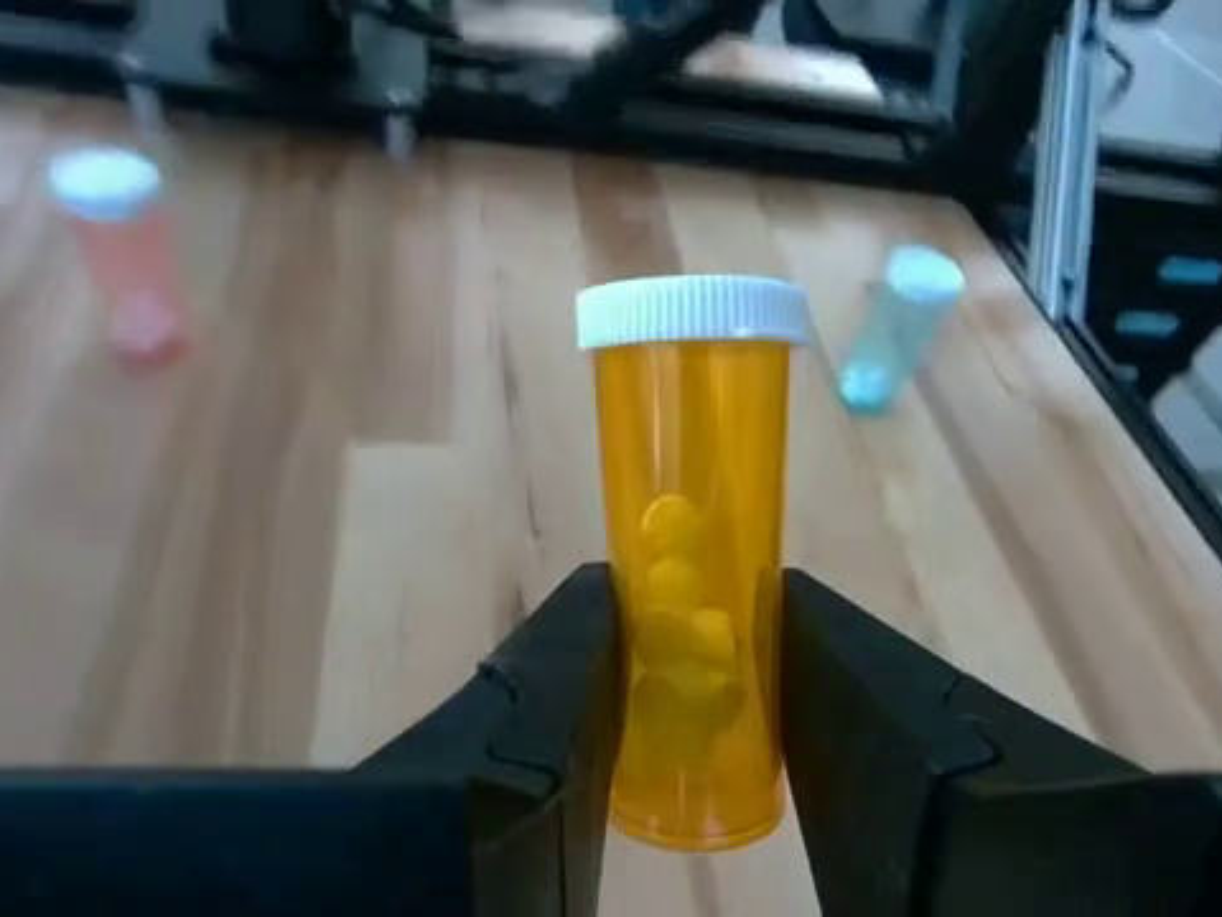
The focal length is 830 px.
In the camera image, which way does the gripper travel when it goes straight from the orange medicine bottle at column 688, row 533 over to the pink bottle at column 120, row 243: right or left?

Left

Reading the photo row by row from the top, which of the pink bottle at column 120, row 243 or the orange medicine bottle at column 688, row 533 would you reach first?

The pink bottle

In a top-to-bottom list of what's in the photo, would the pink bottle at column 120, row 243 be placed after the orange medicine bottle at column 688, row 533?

No

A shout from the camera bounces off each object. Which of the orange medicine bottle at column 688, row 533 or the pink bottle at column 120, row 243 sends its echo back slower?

The pink bottle

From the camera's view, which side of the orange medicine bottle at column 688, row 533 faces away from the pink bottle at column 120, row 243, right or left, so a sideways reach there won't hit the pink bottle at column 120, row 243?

Right

